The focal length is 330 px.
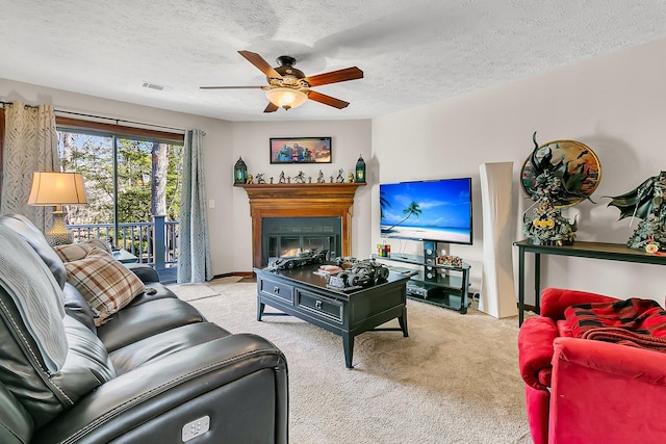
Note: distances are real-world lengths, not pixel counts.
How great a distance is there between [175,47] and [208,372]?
2.67 meters

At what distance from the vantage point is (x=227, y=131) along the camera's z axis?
4926 millimetres

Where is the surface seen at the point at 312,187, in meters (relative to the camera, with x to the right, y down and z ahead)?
(-0.30, -0.50, 4.75)

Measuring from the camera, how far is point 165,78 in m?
3.25

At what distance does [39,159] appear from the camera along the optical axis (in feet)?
11.0

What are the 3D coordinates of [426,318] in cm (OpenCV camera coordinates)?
(90, 93, 315)

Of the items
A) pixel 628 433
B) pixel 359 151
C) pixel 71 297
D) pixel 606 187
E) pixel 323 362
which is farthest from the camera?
pixel 359 151

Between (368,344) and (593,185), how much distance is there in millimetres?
2352

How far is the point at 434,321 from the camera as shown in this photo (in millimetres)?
3072

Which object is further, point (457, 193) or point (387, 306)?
point (457, 193)

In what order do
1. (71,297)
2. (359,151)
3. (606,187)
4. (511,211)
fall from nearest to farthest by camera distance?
(71,297), (606,187), (511,211), (359,151)

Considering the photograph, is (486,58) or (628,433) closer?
(628,433)

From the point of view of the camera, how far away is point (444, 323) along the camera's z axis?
3025mm

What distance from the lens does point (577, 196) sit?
2852mm

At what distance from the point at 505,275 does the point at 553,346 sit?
198 cm

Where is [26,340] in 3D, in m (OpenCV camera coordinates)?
(-0.65, 0.25, 0.69)

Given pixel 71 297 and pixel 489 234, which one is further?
pixel 489 234

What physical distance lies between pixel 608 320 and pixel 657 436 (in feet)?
1.64

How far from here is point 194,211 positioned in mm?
4477

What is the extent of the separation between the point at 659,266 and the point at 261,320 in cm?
335

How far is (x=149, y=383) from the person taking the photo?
82 centimetres

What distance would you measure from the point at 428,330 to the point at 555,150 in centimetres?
203

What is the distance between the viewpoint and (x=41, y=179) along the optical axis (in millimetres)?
2742
